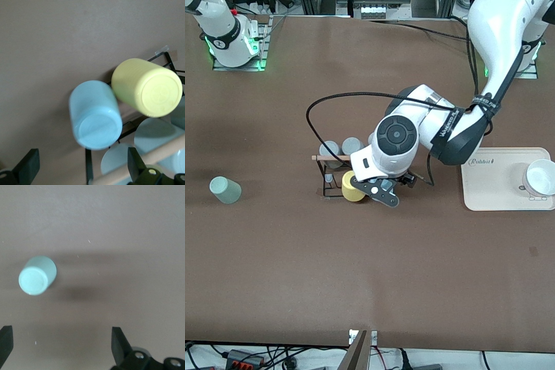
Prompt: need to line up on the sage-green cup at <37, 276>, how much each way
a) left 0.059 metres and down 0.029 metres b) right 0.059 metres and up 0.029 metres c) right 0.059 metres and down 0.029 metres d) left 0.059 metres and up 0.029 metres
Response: d)

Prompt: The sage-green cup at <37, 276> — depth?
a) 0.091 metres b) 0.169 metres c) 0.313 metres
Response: c)

